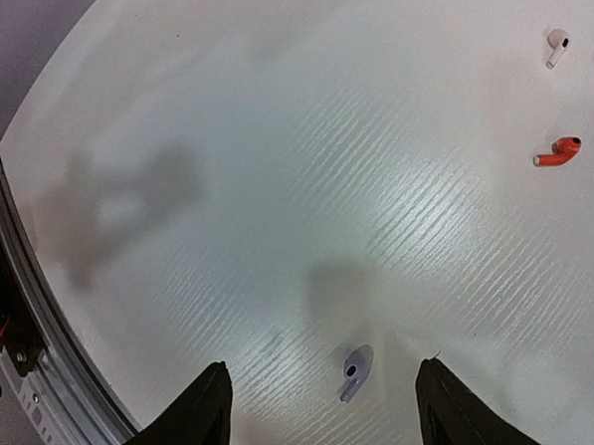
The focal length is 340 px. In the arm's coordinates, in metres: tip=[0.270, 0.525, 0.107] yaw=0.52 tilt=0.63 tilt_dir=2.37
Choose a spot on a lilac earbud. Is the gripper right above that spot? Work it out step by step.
Lilac earbud: pixel (356, 369)
Where the gripper would land: (356, 324)
Gap right in the picture: about 0.000 m
Gap up in the picture: about -0.028 m
Picture right, in the arm's axes = (cos(yaw), sin(yaw)) = (cos(0.52), sin(0.52)) = (0.868, 0.497)
Picture up, in the arm's axes = (-sin(yaw), cos(yaw)) = (-0.497, 0.868)
Move = gap right * picture right + gap up * picture up = 0.000 * (0.868, 0.497) + (-0.028) * (-0.497, 0.868) = (0.014, -0.024) m
New position = tip + move = (0.270, 0.525) + (0.014, -0.024) = (0.284, 0.501) m
Distance to move = sqrt(0.014^2 + (-0.024)^2) = 0.028 m
Lined up (within 0.02 m)? 0.028 >= 0.02, so no
